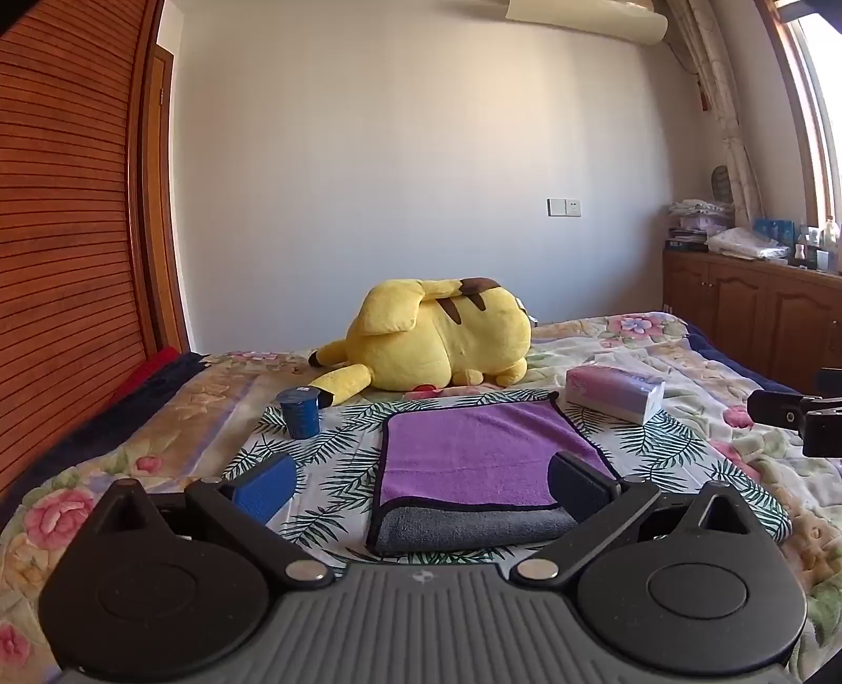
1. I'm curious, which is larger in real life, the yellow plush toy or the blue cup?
The yellow plush toy.
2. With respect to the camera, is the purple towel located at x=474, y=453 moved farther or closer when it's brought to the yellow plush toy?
Farther.
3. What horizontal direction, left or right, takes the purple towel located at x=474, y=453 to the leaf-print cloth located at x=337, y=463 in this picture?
Left.
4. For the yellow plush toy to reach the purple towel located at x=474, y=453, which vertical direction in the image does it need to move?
Down.
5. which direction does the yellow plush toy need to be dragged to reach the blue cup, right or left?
Left.
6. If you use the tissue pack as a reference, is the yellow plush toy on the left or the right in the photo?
Left.
